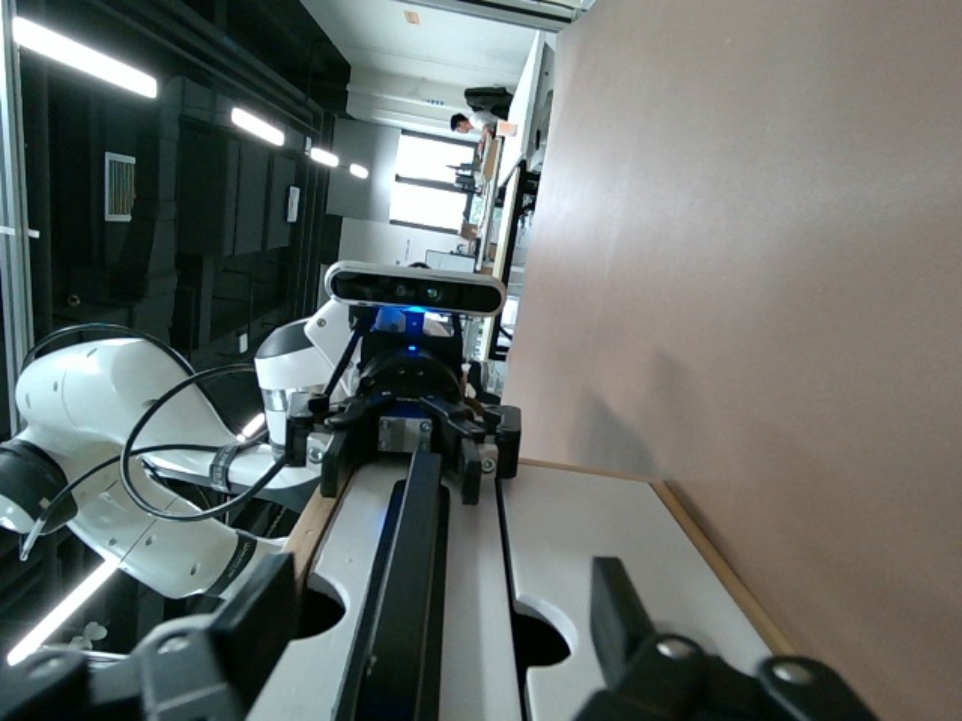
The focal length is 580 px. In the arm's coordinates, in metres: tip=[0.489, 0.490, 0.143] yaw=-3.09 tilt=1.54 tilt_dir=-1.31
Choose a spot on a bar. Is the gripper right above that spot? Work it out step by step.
Bar: at (399, 603)
Spot straight below the gripper: (933, 636)
Gap right in the picture ≈ -0.008 m
Gap up in the picture ≈ -0.004 m
Picture right, in the arm's axes = (cos(yaw), sin(yaw)) = (cos(-3.09), sin(-3.09)) = (-0.999, -0.052)
Picture up, in the arm's axes = (-sin(yaw), cos(yaw)) = (0.052, -0.999)
Move = gap right * picture right + gap up * picture up = -0.008 * (-0.999, -0.052) + (-0.004) * (0.052, -0.999) = (0.008, 0.004) m
New position = tip + move = (0.489, 0.490) + (0.008, 0.004) = (0.497, 0.494) m
Distance to move = sqrt(0.008^2 + 0.004^2) = 0.009 m
Lined up (within 0.02 m)? 0.009 < 0.02, so yes
